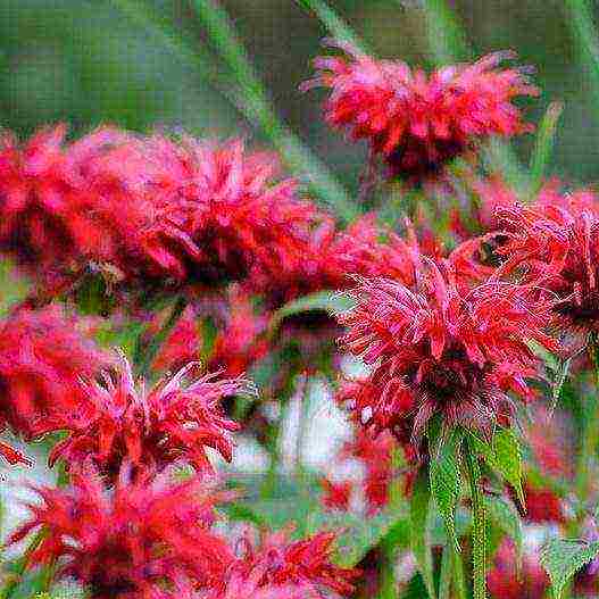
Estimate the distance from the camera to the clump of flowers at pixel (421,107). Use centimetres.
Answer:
69.5 centimetres
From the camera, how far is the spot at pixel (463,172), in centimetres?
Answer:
70.9 centimetres
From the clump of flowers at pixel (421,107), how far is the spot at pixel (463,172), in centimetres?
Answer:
2.8 centimetres
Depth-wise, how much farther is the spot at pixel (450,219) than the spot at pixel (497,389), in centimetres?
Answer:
13.6 centimetres
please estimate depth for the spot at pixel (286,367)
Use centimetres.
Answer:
69.2 centimetres
